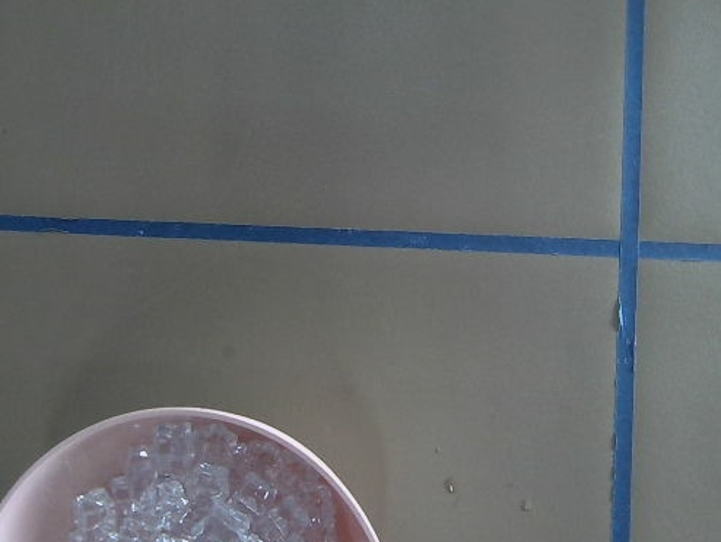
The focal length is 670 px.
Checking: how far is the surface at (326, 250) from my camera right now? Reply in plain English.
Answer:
407 mm from the camera.
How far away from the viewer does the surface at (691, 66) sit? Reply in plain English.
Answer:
Roughly 406 mm.
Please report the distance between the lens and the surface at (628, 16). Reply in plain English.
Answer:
408 mm, roughly.
